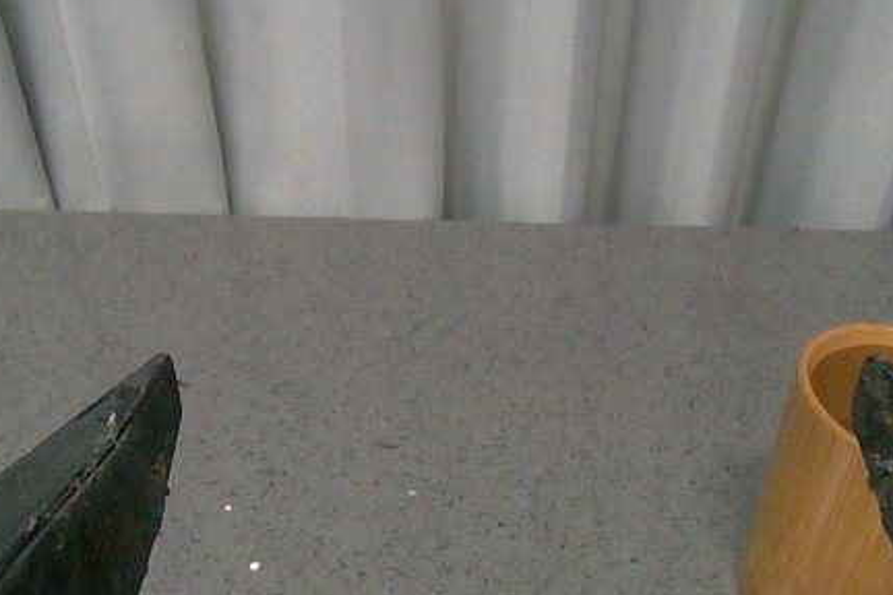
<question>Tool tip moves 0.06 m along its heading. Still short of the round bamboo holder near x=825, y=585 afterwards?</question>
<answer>Yes</answer>
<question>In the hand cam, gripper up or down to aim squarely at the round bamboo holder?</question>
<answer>Down</answer>
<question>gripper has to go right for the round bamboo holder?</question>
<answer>Yes</answer>
